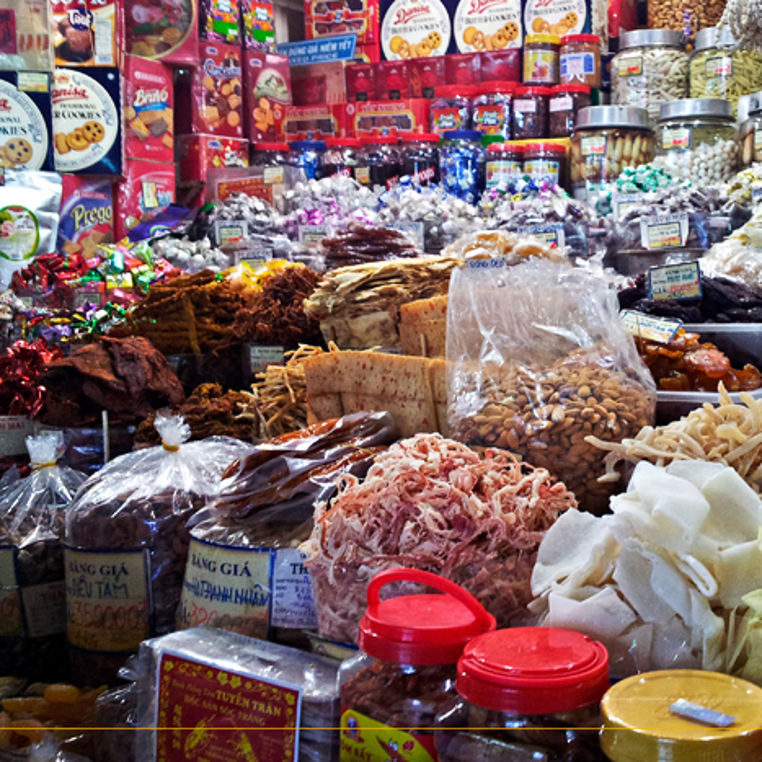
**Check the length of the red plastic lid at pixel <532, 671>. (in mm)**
about 115mm

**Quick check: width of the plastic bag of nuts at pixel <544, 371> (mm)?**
about 224mm

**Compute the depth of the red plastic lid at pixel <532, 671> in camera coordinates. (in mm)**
about 970mm

